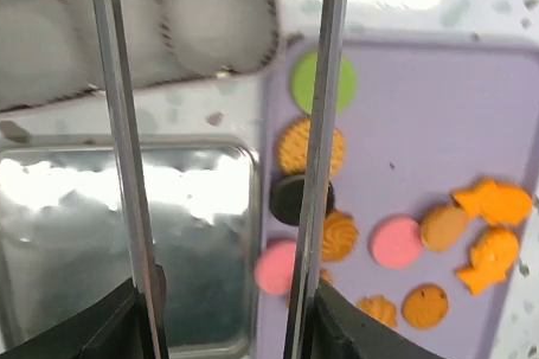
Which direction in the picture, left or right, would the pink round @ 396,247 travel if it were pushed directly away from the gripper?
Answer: right
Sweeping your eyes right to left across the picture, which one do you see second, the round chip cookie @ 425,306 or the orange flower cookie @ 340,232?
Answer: the orange flower cookie
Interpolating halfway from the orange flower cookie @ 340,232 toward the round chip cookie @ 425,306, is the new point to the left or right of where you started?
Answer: right
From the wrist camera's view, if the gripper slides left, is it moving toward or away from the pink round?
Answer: away from
